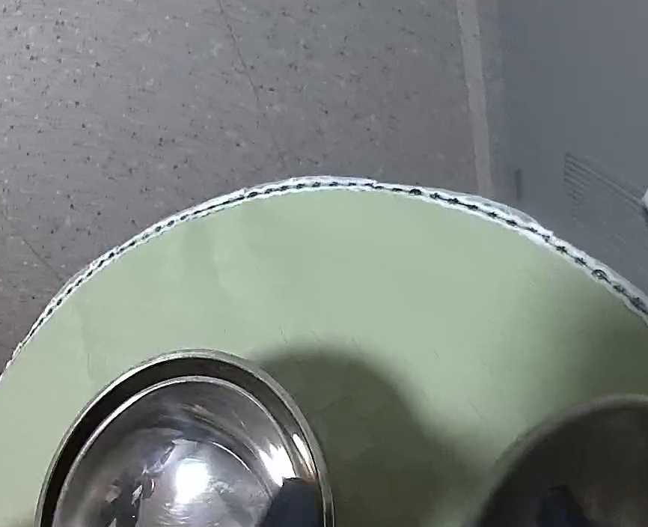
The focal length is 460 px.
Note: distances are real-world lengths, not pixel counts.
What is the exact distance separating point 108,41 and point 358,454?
2.610ft

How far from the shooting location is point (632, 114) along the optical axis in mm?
734

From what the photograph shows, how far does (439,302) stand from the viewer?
0.20m

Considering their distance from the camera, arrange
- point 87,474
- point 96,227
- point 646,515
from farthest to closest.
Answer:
1. point 96,227
2. point 87,474
3. point 646,515

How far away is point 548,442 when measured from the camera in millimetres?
117

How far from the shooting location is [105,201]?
0.84 metres

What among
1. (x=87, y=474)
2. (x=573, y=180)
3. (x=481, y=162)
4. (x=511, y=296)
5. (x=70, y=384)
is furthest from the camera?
(x=481, y=162)

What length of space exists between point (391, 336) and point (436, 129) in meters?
1.04

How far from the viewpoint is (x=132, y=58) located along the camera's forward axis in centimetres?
72.0

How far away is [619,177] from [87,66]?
41.53 inches

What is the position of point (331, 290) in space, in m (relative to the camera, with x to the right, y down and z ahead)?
(0.004, 0.013, 0.229)

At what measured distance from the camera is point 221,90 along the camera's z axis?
83.8 centimetres

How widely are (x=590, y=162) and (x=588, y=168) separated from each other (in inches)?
0.84

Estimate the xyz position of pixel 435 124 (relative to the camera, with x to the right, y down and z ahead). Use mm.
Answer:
(261, -358, 1123)

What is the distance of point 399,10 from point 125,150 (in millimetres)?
605

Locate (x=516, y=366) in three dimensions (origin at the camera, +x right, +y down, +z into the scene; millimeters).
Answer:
(77, 40, 173)

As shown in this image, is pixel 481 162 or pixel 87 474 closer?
pixel 87 474

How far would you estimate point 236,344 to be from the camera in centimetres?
22.4

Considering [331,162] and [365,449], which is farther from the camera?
[331,162]

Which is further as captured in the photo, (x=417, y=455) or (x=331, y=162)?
(x=331, y=162)

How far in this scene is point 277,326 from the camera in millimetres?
225

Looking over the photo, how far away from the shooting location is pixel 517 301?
19.4 cm

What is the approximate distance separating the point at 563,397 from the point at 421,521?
0.07 m
